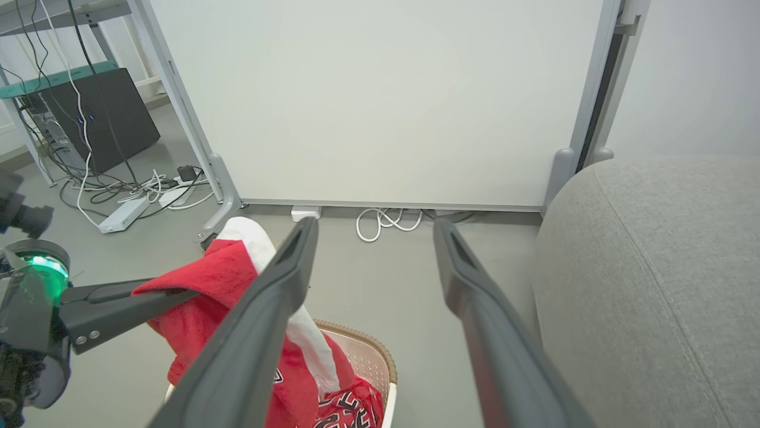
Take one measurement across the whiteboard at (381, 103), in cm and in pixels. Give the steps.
Real span ~ 96.6 cm
Edges: (192, 103), (580, 103)
Span in the image = 580 - 192 = 388 px
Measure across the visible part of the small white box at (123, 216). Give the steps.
Real span ~ 20.7 cm
Edges: (105, 233), (145, 197)
Span in the image = sqrt((145 - 105)**2 + (233 - 197)**2) = 54 px
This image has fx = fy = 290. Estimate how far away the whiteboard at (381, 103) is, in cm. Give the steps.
Distance from the camera = focal length * real span / span in the image = 290 * 96.6 / 388 = 72.2 cm
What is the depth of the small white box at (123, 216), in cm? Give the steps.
Distance from the camera = focal length * real span / span in the image = 290 * 20.7 / 54 = 111.2 cm
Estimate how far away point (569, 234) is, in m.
0.37
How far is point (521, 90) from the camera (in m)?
0.60
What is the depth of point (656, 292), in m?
0.23
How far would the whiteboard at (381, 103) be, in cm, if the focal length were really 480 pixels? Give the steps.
Distance from the camera = focal length * real span / span in the image = 480 * 96.6 / 388 = 119.5 cm
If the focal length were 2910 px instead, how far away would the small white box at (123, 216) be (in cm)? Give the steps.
Distance from the camera = focal length * real span / span in the image = 2910 * 20.7 / 54 = 1115.5 cm
